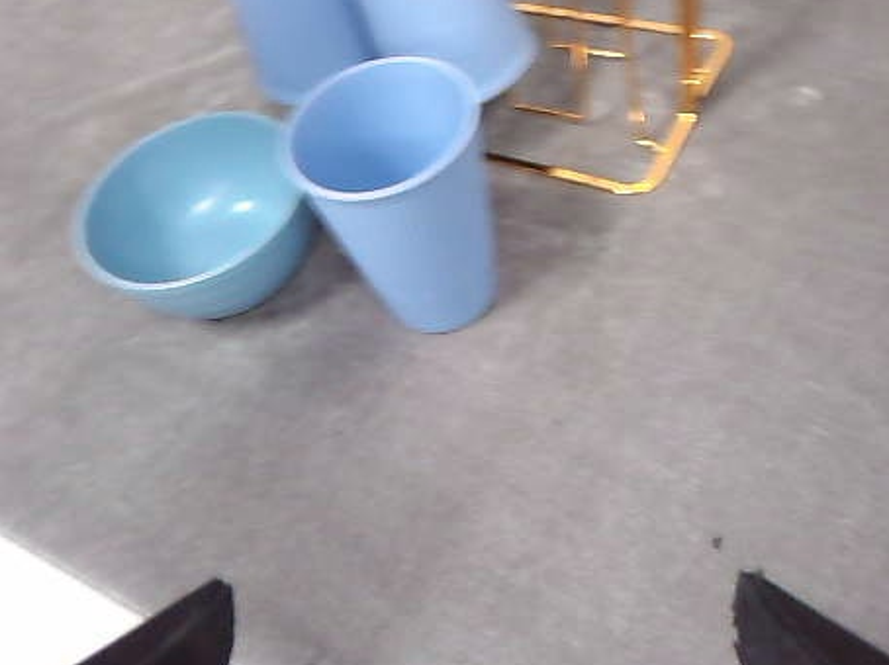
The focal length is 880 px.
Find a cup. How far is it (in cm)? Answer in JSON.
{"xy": [382, 143], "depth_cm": 39.5}
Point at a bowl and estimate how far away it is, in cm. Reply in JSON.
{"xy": [196, 225], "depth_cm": 48.9}
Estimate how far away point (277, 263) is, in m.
0.430
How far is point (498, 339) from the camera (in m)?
0.424
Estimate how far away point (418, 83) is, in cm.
37.4
